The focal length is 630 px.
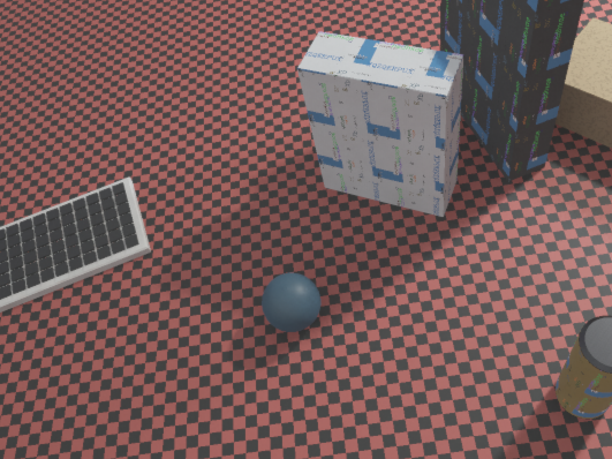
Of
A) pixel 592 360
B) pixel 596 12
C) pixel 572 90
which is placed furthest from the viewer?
pixel 596 12

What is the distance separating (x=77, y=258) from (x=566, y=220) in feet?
2.006

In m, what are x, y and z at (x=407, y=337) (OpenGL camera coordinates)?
(0.113, -0.120, -0.702)

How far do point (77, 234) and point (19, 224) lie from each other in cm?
9.5

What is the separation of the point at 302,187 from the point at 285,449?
13.38 inches

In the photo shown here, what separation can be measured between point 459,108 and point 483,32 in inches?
3.66

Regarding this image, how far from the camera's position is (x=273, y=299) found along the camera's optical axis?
0.685 m

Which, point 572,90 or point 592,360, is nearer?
point 592,360

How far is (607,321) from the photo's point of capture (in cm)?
53.7

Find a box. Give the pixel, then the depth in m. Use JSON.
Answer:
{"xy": [384, 119], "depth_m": 0.672}

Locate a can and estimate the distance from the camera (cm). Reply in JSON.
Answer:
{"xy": [599, 366], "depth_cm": 52.0}

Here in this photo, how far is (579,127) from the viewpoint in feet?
2.641

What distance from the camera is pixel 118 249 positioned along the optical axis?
2.671 ft

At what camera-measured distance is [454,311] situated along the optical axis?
70.9 centimetres

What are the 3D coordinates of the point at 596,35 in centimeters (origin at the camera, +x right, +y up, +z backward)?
(37.5, 25.1, -80.5)

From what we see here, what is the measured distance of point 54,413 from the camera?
72.3cm

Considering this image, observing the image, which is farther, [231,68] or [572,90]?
[231,68]

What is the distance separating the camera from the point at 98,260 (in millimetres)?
814

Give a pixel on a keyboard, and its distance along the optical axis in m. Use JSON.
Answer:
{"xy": [44, 253], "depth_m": 0.831}

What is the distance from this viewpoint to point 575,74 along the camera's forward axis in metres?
0.775
